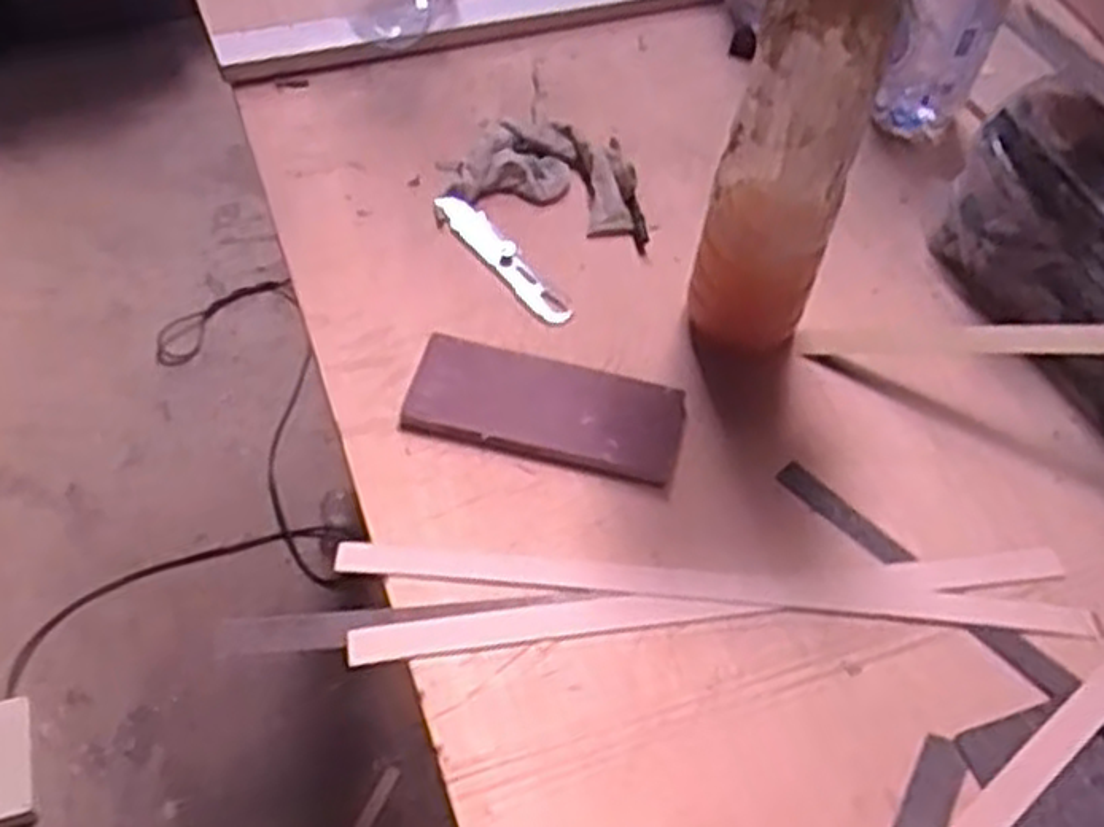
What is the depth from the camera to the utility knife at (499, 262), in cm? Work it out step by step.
Edge pixels: (439, 197), (569, 321)
Physical size parallel to the image plane ≈ 13.8 cm
Size in pixels = √((569 − 439)² + (321 − 197)²) = 180 px
Focal length ≈ 1090 px
Distance = focal length × physical size ÷ size in pixels = 1090 × 13.8 ÷ 180 = 83.6 cm
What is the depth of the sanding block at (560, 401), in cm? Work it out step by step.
Edge pixels: (410, 381), (681, 442)
Physical size parallel to the image plane ≈ 19.0 cm
Size in pixels = √((681 − 410)² + (442 − 381)²) = 278 px
Distance = focal length × physical size ÷ size in pixels = 1090 × 19.0 ÷ 278 = 74.5 cm
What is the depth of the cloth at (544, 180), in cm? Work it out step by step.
Edge pixels: (441, 168), (648, 227)
Physical size parallel to the image plane ≈ 17.4 cm
Size in pixels = √((648 − 441)² + (227 − 168)²) = 215 px
Distance = focal length × physical size ÷ size in pixels = 1090 × 17.4 ÷ 215 = 88.2 cm
